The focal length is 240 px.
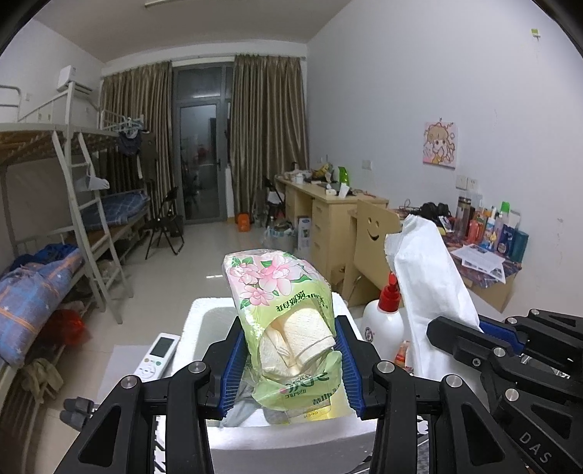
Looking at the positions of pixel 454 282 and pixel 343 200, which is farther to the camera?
pixel 343 200

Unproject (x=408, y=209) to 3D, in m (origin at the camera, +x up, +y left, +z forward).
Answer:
(0.197, -0.784, 1.454)

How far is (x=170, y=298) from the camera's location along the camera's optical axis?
174.4cm

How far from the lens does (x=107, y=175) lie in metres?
2.807

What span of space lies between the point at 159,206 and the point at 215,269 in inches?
70.22

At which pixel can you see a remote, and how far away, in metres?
[158,354], 0.325 metres

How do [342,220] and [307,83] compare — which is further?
[307,83]

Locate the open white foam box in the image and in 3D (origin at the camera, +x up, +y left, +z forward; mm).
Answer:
(289, 447), at (-130, 1, 105)

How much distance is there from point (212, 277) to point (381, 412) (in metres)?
2.202

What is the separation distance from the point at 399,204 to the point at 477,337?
6.126 ft

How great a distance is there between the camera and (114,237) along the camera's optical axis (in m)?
1.932

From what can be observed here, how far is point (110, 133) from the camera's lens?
1702 millimetres

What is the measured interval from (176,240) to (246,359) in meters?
3.223

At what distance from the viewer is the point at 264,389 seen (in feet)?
0.263

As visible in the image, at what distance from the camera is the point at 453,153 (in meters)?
1.168

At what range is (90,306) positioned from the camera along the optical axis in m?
1.472

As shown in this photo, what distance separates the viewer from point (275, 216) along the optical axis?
3052 millimetres

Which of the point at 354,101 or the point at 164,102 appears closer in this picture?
the point at 354,101

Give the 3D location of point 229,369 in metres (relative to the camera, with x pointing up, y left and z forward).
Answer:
(-0.047, 0.022, 0.073)
